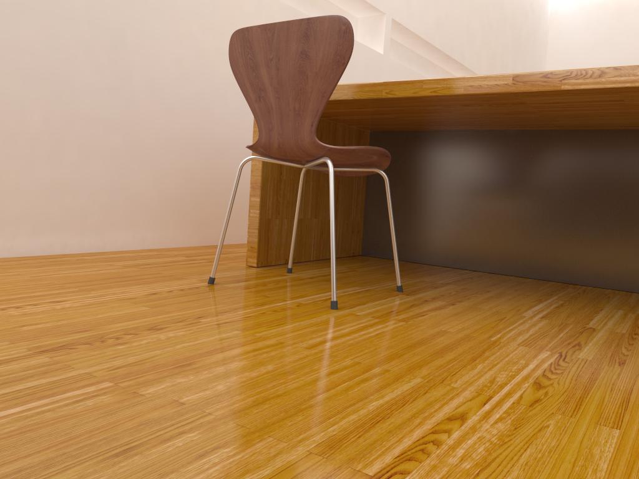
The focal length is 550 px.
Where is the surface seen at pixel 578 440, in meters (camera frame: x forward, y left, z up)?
(0.66, -0.31, -0.24)

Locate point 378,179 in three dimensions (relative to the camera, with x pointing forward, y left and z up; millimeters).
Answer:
(2443, -260, 266)

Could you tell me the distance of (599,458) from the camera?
0.62 meters

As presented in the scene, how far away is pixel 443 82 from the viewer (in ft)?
4.95

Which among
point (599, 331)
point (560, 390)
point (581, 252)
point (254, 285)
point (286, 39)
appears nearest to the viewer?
point (560, 390)

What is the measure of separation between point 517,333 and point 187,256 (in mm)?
1293

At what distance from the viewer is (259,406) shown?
700mm

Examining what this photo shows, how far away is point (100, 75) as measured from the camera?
6.51ft

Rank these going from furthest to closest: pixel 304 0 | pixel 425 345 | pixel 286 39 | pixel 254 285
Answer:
pixel 304 0 > pixel 254 285 > pixel 286 39 > pixel 425 345

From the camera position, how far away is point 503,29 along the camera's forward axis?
567 centimetres

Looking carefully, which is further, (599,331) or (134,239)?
(134,239)

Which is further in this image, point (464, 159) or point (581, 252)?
point (464, 159)

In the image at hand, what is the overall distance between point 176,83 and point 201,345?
62.9 inches

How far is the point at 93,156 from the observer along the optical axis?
199 centimetres

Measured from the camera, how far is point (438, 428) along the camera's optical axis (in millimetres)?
668

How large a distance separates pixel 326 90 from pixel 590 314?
907mm

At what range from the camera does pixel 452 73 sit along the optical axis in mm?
5209

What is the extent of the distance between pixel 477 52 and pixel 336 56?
4281 millimetres

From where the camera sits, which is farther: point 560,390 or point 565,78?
point 565,78

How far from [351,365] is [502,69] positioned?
560 centimetres

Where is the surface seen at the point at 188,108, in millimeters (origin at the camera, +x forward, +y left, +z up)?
(2336, 552, 554)

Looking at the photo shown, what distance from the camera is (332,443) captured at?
24.0 inches

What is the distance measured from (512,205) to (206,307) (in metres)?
1.36
